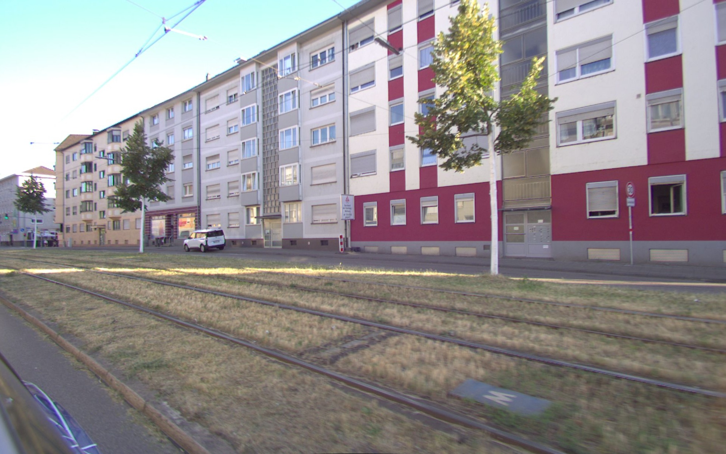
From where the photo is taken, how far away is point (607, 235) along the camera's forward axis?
15.8m

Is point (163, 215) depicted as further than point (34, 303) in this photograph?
Yes

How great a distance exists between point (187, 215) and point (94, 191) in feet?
76.7

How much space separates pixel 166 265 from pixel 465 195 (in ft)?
47.3

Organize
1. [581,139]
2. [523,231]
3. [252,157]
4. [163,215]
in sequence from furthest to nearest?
[163,215] → [252,157] → [523,231] → [581,139]

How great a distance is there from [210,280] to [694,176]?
17063mm

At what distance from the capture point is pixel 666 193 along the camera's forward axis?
1933cm

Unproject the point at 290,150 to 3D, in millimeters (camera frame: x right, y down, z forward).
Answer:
(-5073, -5569, 28508)

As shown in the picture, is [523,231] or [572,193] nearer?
[572,193]

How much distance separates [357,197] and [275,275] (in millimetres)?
14824

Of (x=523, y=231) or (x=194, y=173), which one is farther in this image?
(x=194, y=173)

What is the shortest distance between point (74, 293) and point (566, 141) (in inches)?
722

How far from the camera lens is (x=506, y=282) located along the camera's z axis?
893cm

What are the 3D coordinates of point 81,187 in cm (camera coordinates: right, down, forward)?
(-4223, -578, 5781)

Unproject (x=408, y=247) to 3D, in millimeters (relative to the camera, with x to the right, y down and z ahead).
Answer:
(2985, 1256, 22168)

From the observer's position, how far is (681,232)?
14.2m

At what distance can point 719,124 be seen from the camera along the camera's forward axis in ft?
44.3

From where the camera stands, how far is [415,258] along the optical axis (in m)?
19.1

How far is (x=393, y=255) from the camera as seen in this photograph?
21440 millimetres

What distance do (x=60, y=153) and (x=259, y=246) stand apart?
53778 millimetres

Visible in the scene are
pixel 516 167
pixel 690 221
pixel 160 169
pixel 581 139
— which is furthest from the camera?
pixel 160 169

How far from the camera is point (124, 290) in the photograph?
801cm

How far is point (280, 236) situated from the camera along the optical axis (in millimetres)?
29863
